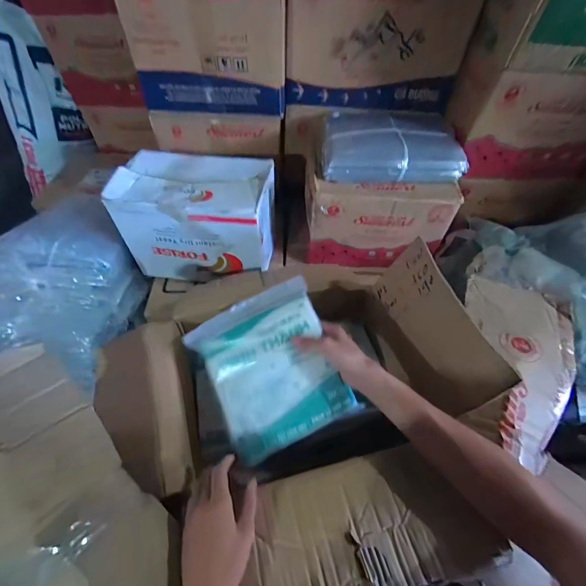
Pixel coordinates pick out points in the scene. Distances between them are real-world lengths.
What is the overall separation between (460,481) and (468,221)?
733mm

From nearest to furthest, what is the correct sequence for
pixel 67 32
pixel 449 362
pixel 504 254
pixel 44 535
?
pixel 44 535 < pixel 449 362 < pixel 504 254 < pixel 67 32

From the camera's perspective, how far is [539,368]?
48.4 centimetres

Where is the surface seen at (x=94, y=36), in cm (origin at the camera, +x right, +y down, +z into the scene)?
(-56.1, -72.4, 88.9)

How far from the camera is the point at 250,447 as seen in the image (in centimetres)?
46.4

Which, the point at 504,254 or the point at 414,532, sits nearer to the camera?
the point at 414,532

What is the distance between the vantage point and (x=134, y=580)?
342 millimetres

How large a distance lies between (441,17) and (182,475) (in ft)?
3.264

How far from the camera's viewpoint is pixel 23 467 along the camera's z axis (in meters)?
0.352

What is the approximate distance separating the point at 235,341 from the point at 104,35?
0.986 metres

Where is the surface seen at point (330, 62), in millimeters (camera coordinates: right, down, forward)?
(89, -550, 750)

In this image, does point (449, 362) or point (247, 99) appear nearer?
point (449, 362)

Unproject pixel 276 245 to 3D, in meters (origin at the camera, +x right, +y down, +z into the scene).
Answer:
(-0.048, -0.139, 0.928)

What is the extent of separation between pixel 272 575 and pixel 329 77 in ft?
3.141

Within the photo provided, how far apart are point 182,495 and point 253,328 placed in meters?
0.252

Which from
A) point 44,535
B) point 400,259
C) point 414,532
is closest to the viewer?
point 44,535

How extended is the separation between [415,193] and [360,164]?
14.6cm

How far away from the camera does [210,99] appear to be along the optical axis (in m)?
0.774

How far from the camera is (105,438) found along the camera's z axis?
1.359 ft

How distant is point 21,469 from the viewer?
1.149 ft

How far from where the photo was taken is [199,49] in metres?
0.690

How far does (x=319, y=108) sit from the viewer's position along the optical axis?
801 millimetres

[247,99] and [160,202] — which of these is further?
[247,99]
